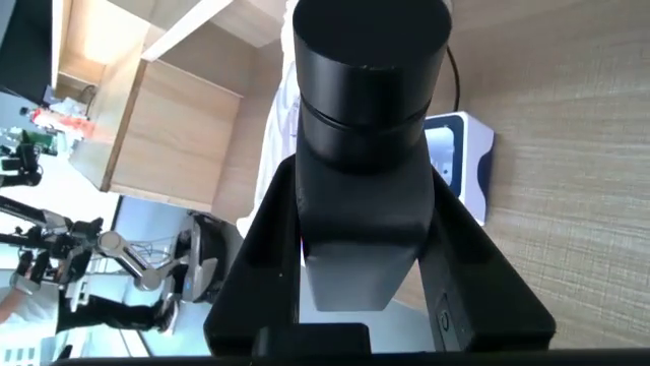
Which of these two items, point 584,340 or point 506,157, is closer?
point 584,340

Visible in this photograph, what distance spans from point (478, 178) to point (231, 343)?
332 mm

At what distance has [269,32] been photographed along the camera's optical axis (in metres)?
0.80

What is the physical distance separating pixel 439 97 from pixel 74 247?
6.670 ft

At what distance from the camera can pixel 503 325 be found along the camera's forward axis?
65 millimetres

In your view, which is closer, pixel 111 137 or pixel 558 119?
pixel 558 119

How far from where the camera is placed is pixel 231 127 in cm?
91.5

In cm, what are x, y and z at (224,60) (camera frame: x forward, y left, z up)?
(86.0, 25.9, 31.4)

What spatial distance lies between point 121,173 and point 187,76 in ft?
0.93

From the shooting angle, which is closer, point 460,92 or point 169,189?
point 460,92

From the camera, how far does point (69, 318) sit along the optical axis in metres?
2.22

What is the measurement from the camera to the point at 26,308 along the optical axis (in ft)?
6.73

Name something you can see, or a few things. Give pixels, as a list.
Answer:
- black round cap [371, 61]

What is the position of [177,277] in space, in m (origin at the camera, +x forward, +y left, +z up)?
(2.140, 0.956, -0.624)

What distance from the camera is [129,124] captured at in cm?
76.1

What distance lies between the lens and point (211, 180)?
2.962 feet

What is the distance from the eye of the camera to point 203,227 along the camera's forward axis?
2.11 metres

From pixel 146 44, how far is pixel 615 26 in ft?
2.63
